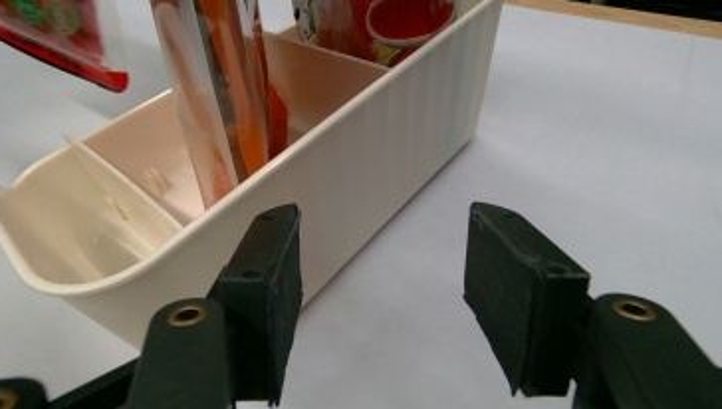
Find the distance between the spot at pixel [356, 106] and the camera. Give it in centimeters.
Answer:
14.4 cm.
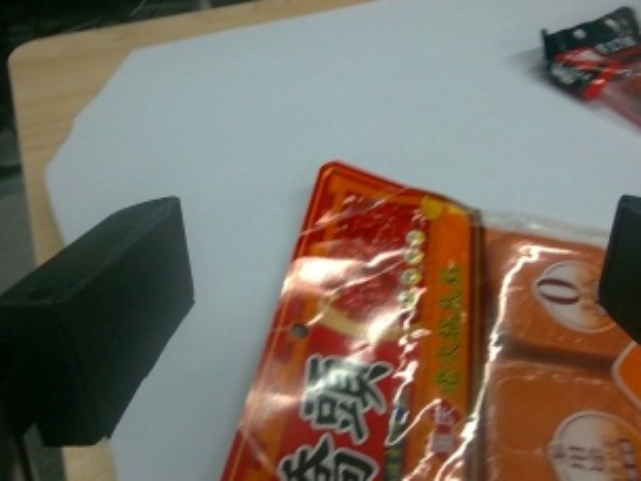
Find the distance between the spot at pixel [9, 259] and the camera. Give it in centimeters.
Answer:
107.3 cm.
